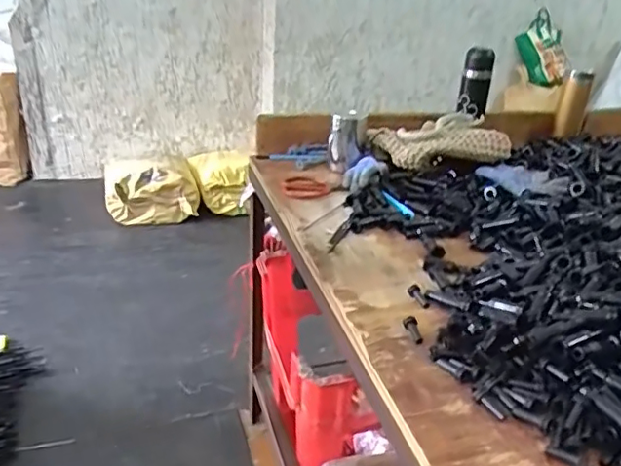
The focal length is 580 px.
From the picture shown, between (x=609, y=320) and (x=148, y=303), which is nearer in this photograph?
(x=609, y=320)

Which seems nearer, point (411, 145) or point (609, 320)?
point (609, 320)

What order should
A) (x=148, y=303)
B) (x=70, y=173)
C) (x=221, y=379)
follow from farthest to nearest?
(x=70, y=173) > (x=148, y=303) > (x=221, y=379)

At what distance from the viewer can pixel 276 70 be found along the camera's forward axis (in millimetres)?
2657

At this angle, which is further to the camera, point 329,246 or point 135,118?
point 135,118

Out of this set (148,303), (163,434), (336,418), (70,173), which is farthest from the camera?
(70,173)

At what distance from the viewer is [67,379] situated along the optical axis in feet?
5.268

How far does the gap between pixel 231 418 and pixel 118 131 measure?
1659 millimetres

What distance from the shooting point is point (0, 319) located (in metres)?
1.770

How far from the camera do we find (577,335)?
0.630m

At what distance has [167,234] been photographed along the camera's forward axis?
2399mm

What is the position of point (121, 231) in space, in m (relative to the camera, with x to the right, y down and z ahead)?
(-0.759, -0.006, 2.319)

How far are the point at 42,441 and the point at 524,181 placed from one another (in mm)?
1260

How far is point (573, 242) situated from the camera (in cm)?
81.8

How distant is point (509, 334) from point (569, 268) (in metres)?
0.153

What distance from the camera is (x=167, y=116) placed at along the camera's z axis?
2763 millimetres

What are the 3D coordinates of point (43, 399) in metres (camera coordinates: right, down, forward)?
(-0.703, 0.437, 1.520)

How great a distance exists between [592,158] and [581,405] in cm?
62.0

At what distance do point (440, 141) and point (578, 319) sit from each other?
50.8cm

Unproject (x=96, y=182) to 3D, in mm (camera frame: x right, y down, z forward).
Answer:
(-987, -231, 2658)

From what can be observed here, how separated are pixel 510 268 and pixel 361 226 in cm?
24.7

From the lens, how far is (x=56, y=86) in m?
2.500

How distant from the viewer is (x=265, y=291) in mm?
1215
